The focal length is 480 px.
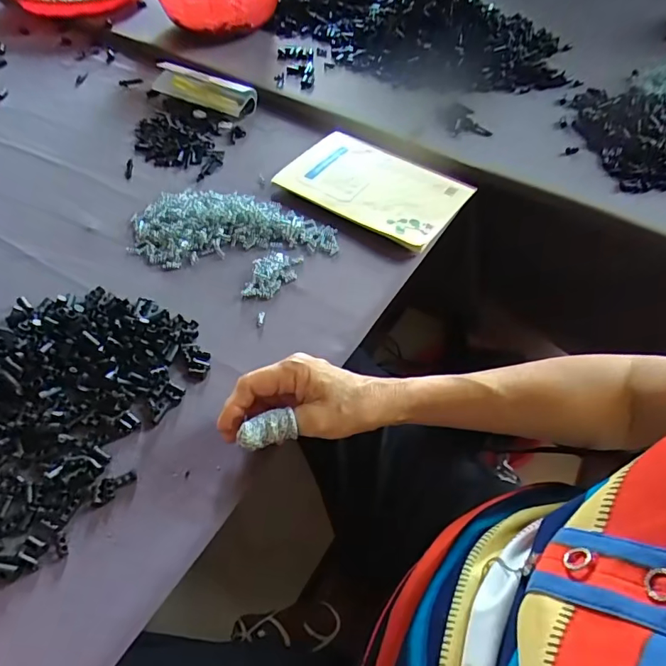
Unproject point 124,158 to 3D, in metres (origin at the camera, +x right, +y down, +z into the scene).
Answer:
(-0.272, -0.228, 0.627)

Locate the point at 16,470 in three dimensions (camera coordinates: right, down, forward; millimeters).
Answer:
(-243, 106, 369)

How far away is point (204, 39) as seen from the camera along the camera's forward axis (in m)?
0.795

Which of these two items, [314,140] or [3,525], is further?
[314,140]

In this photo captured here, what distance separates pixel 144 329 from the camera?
436mm

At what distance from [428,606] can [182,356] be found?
0.278 m

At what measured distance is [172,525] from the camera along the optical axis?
0.345m

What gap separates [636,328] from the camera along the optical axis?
821mm

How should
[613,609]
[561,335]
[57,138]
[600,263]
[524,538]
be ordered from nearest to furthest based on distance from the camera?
[613,609]
[524,538]
[57,138]
[600,263]
[561,335]

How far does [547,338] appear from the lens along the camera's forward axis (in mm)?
851

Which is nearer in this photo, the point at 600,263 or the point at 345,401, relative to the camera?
the point at 345,401

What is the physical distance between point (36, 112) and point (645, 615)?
0.873m

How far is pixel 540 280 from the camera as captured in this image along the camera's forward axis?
756mm

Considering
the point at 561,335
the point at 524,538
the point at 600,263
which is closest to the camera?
the point at 524,538

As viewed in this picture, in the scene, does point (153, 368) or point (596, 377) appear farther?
point (153, 368)

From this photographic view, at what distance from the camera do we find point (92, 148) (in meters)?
0.643

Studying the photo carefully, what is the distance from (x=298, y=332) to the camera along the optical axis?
45.8 cm

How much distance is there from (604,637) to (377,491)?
0.301 meters

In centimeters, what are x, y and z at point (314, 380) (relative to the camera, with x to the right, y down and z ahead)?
(-1.3, 3.4, 34.5)

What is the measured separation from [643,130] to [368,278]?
453 mm

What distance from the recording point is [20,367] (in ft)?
1.325

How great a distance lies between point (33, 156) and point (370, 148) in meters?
0.446

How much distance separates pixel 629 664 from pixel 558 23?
104.8 centimetres
